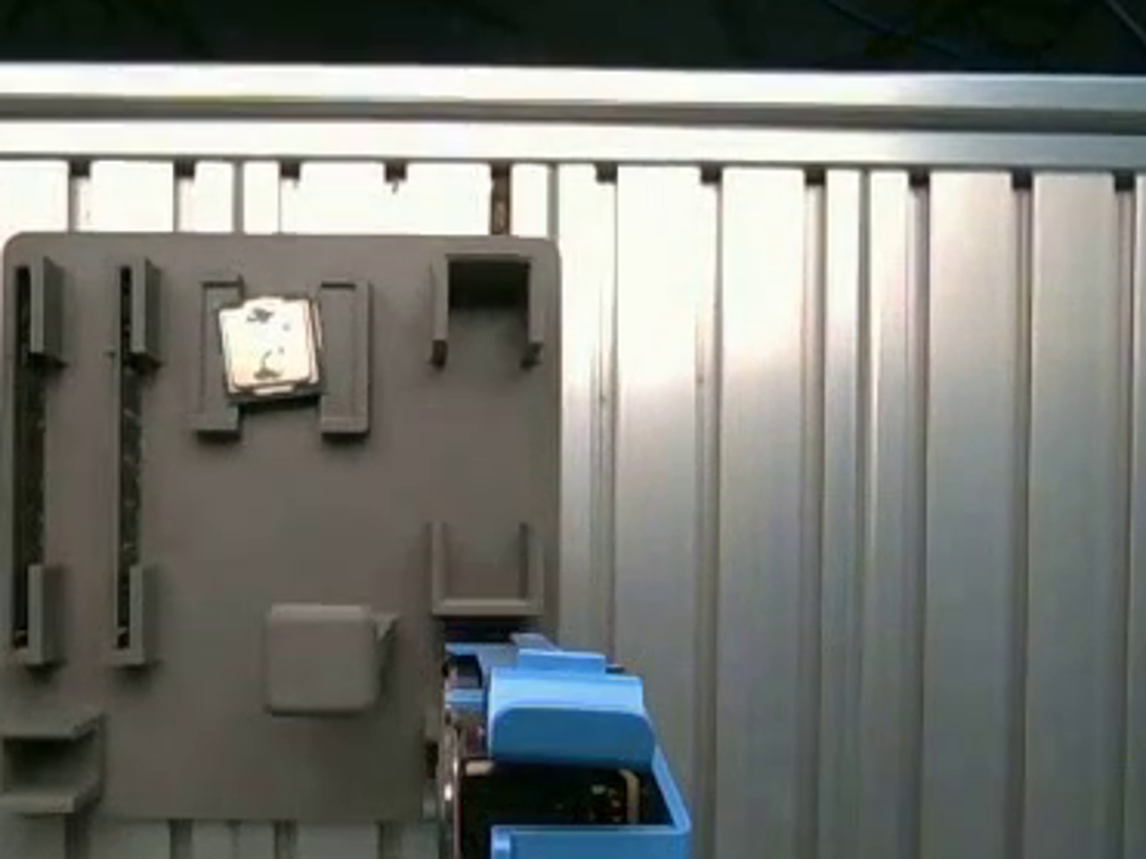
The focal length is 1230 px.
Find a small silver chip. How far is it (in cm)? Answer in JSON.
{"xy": [267, 332], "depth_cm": 44.1}
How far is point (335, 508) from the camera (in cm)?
45.5
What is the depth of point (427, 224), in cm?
46.4
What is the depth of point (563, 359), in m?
0.47
